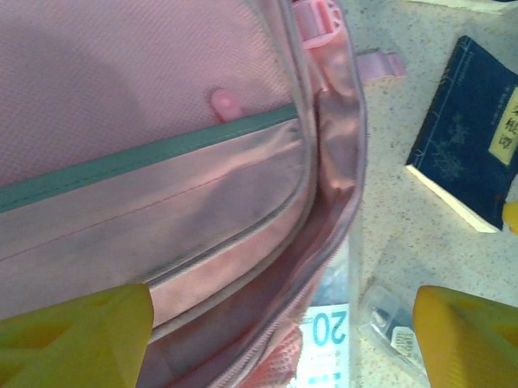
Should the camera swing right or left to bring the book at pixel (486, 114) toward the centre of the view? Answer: Right.
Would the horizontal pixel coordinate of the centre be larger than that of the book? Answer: No.
